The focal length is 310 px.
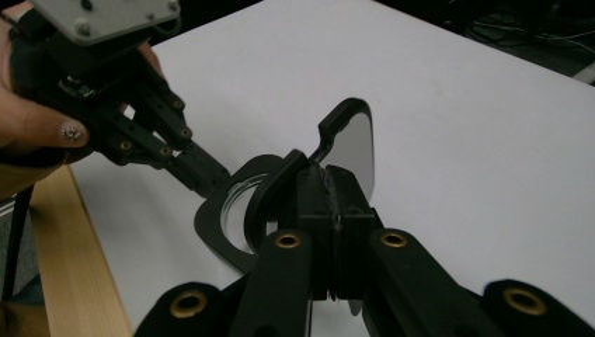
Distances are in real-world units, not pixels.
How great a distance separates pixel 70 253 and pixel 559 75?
55.4 cm

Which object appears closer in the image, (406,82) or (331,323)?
(331,323)

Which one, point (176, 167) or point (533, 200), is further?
point (533, 200)

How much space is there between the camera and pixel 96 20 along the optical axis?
129 millimetres

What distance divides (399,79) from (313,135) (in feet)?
0.464

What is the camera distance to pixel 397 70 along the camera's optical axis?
390 mm

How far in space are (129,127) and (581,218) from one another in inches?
13.85

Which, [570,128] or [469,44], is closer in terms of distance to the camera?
[570,128]

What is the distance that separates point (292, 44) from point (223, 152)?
0.716 ft

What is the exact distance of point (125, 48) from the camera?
0.151m

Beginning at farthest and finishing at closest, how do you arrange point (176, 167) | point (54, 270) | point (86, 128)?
point (54, 270) → point (176, 167) → point (86, 128)

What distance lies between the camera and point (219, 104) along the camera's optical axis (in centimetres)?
37.4

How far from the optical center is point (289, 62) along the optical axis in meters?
0.420

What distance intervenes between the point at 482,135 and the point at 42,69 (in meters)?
0.359

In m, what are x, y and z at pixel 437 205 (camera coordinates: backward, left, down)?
(-0.267, -0.123, 0.033)

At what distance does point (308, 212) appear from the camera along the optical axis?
0.260ft

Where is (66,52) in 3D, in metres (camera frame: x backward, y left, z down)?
(-0.145, 0.110, -0.055)

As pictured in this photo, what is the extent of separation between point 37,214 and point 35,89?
0.197 metres

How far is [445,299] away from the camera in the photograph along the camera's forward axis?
0.052 meters

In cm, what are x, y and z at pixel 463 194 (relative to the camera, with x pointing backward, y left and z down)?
(-27.3, -15.0, 2.4)

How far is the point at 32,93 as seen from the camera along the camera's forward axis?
0.160 metres

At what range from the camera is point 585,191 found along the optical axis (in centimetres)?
26.6

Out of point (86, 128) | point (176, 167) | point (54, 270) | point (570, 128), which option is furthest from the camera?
point (570, 128)
